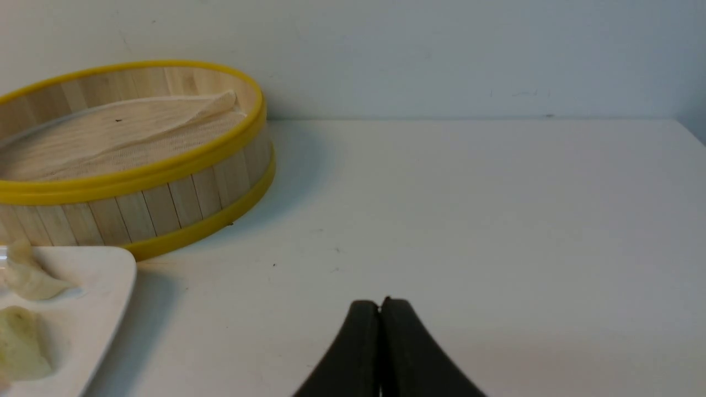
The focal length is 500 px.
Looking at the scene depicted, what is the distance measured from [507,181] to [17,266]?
0.39m

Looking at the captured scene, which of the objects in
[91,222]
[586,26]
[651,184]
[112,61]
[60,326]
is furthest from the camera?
[112,61]

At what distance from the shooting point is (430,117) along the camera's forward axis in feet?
1.89

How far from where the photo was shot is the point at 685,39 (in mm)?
504

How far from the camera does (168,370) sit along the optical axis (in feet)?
0.97

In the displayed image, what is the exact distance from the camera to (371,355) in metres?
0.09

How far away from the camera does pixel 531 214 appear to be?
415 mm

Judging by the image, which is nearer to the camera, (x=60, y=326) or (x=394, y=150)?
(x=60, y=326)

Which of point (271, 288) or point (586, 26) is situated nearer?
point (271, 288)

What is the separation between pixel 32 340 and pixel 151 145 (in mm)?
225

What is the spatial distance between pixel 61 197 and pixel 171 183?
7.0 cm

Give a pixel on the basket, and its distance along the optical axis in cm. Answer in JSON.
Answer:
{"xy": [165, 199], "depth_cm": 36.8}

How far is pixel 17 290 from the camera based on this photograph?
333 mm

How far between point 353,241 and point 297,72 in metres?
0.25

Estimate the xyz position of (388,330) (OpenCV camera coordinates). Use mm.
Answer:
(5, 24, 98)

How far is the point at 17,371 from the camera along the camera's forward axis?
286 mm

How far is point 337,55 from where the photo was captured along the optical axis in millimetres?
540

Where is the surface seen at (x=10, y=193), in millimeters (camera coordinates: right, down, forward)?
(-240, -9, 341)
